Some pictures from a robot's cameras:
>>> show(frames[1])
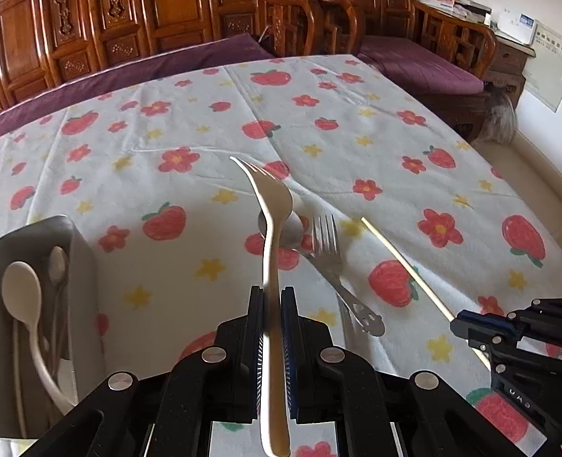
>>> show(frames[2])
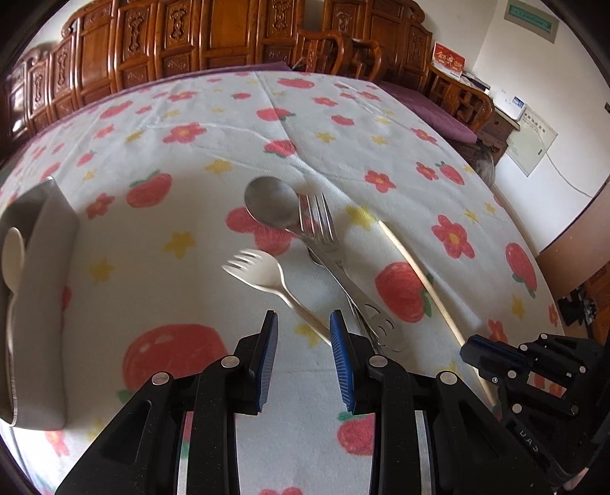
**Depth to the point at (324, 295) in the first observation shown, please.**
26.0 cm

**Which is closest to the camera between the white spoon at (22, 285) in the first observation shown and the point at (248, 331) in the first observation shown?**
the point at (248, 331) in the first observation shown

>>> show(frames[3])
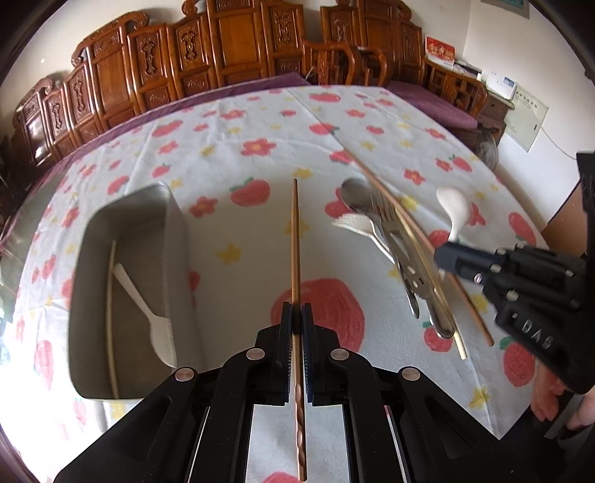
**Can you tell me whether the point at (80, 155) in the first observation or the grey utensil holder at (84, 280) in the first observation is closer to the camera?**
the grey utensil holder at (84, 280) in the first observation

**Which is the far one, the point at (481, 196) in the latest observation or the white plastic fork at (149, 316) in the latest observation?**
the point at (481, 196) in the latest observation

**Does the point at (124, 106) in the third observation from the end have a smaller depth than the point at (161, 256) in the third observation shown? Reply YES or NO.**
NO

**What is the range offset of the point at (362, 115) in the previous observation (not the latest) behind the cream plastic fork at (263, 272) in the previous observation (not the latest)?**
18.1 cm

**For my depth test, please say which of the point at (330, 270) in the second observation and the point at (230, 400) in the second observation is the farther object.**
the point at (330, 270) in the second observation

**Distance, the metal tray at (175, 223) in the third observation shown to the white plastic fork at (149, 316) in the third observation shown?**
9.3 cm

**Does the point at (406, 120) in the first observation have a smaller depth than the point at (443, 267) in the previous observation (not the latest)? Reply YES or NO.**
NO

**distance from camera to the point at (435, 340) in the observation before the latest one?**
14.6 cm

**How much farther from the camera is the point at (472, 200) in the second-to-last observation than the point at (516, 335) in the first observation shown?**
9.3 cm

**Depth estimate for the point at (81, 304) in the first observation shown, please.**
20.7 cm

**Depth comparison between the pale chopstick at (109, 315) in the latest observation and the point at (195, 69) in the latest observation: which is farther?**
the point at (195, 69) in the latest observation

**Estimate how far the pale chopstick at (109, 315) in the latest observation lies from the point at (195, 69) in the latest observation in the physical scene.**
119.7 cm

